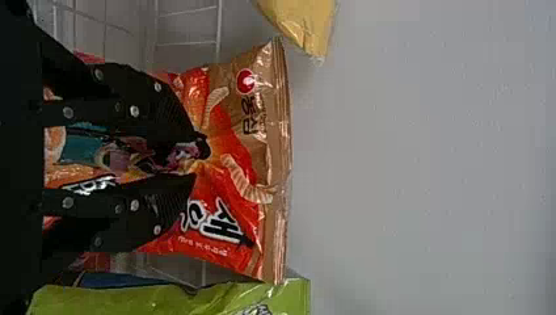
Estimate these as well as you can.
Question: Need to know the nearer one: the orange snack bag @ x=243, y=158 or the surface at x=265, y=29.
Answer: orange snack bag @ x=243, y=158

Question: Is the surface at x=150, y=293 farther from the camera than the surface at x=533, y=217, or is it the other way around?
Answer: surface at x=150, y=293

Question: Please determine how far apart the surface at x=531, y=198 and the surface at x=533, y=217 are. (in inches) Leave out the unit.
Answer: 0.4

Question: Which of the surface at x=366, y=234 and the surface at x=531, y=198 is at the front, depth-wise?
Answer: surface at x=531, y=198

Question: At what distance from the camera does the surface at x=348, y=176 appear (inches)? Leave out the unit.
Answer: 7.7

